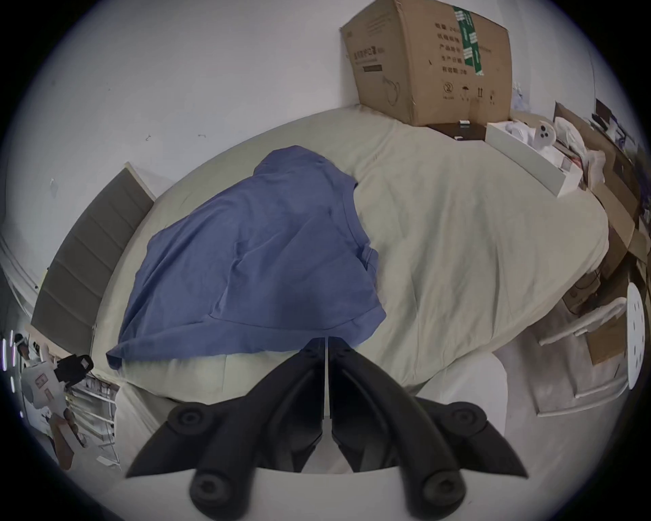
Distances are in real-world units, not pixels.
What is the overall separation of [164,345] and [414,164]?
22.63 inches

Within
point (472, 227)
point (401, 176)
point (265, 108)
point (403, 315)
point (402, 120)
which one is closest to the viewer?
point (403, 315)

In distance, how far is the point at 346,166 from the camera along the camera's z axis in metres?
0.389

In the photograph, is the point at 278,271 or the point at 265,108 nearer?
the point at 278,271

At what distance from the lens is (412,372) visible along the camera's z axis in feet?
0.511

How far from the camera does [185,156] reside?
0.878m

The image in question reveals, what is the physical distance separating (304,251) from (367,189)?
0.561 feet

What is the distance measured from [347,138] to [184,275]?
0.551m

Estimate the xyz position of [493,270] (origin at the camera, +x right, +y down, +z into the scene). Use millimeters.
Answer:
(209, 12, 181)

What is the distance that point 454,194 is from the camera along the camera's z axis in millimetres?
267

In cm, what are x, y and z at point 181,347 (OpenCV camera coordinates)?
(-21.8, 13.2, 22.0)

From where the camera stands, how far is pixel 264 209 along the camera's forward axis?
0.335m

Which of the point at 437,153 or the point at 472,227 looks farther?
the point at 437,153

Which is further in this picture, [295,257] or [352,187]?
[352,187]

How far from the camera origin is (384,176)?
0.338m

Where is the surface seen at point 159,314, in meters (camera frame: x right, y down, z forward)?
(-0.296, 0.096, 0.251)

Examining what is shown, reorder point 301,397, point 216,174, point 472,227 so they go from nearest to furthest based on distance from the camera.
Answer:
point 301,397 < point 472,227 < point 216,174

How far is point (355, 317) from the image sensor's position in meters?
0.188

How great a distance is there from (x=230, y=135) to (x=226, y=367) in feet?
3.860

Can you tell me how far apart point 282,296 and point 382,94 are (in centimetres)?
85.4

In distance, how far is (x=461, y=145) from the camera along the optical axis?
364 millimetres

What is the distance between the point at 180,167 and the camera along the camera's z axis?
91.7 centimetres

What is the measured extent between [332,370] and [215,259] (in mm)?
293
